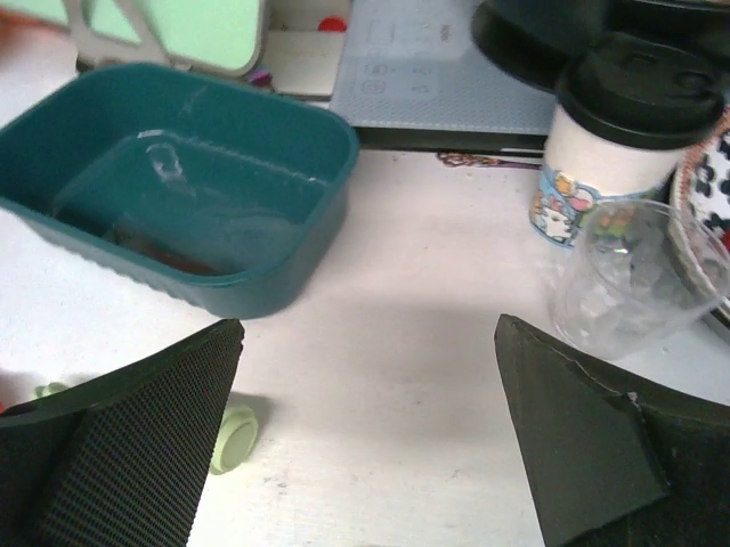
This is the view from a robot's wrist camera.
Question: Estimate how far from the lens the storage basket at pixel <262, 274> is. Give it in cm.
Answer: Close to 24.0 cm.

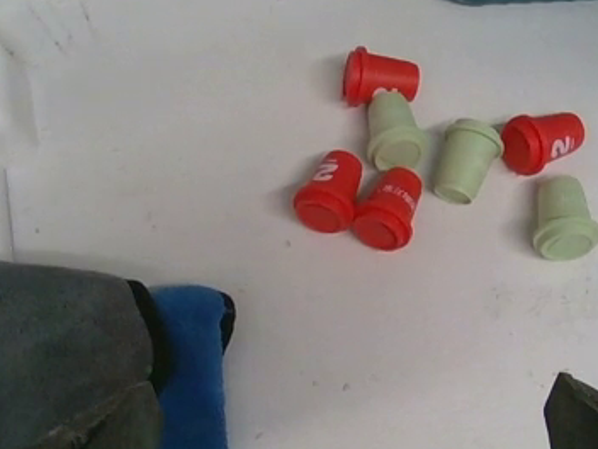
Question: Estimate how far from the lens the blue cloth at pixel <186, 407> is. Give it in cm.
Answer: Close to 33.3 cm.

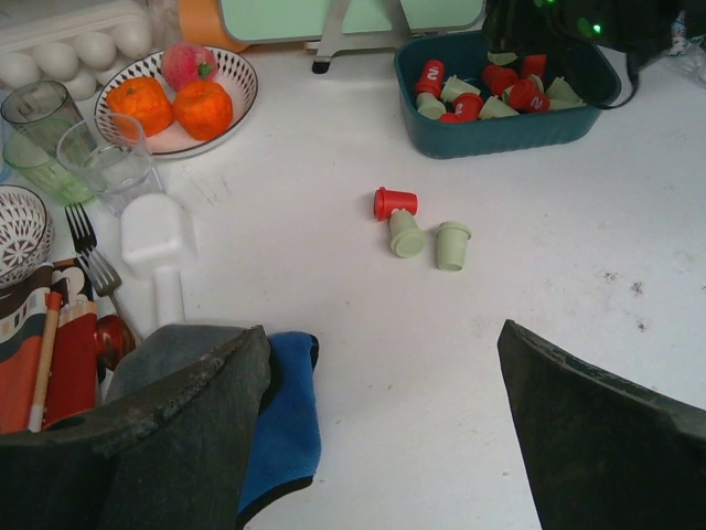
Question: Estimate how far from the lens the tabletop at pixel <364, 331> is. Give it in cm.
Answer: Close to 41.4 cm.

